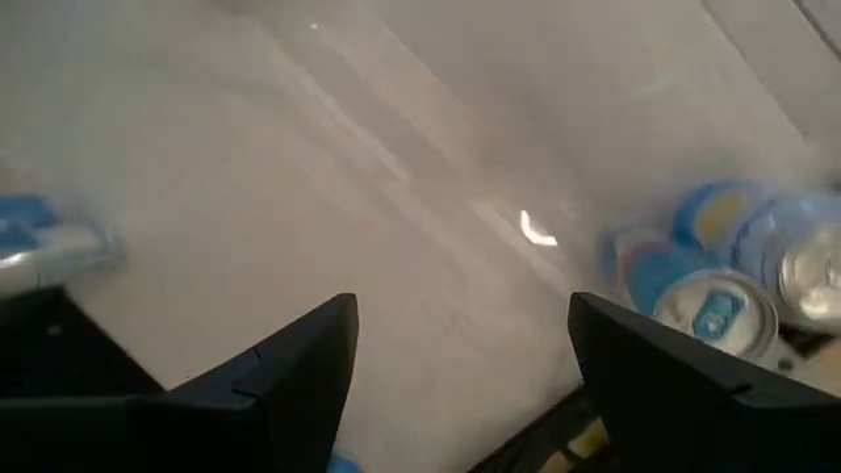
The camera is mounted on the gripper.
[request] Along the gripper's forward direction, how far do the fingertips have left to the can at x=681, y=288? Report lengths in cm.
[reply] Roughly 8.7 cm.
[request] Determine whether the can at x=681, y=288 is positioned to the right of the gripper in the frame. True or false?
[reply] True.
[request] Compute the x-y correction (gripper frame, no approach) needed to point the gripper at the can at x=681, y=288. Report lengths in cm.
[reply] 11.2 cm to the right; 3.9 cm down.
